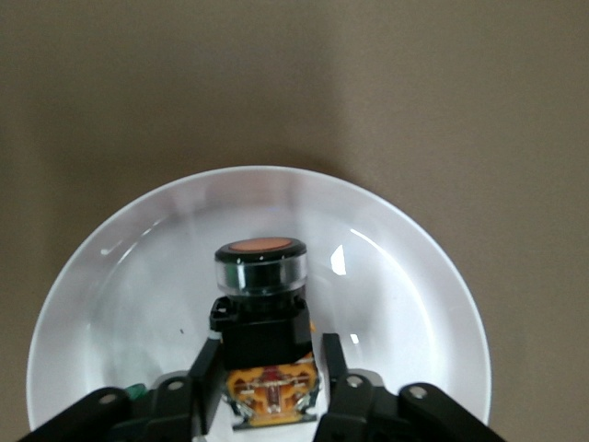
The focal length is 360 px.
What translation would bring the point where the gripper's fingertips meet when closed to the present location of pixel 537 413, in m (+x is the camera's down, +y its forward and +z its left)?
(0.030, 0.002, -0.124)

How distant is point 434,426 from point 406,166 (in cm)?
9.8

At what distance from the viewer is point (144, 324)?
0.501 feet

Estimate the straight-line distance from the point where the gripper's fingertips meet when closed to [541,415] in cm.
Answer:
13.0

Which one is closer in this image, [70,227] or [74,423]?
[74,423]

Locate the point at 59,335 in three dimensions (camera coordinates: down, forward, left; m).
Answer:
(0.046, 0.143, 0.097)

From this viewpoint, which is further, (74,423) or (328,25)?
(328,25)

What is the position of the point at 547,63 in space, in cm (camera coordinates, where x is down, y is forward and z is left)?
(-6.7, 14.9, -10.6)

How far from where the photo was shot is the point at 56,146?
5.81 inches

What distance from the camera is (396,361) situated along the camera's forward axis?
0.512ft

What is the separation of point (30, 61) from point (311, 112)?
0.116 metres

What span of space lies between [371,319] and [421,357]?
0.029 metres

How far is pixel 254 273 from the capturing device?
0.407ft

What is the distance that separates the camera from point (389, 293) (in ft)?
0.499

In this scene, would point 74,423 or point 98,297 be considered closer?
point 74,423

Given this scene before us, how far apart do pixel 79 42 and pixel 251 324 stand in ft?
0.434

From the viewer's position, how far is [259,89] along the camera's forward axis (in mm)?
147

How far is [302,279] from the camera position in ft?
0.436

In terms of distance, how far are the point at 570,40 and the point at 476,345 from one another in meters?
0.133

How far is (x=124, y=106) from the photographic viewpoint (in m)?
0.147

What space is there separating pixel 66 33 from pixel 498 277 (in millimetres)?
210

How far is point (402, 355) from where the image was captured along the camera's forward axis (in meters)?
0.156

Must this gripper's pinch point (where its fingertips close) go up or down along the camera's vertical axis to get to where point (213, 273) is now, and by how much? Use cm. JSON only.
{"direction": "up", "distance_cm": 3.8}

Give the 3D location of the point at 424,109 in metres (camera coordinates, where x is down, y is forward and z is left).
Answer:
(-0.048, 0.150, -0.054)

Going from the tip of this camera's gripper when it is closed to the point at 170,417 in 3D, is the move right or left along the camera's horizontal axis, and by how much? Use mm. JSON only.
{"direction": "left", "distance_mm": 22}
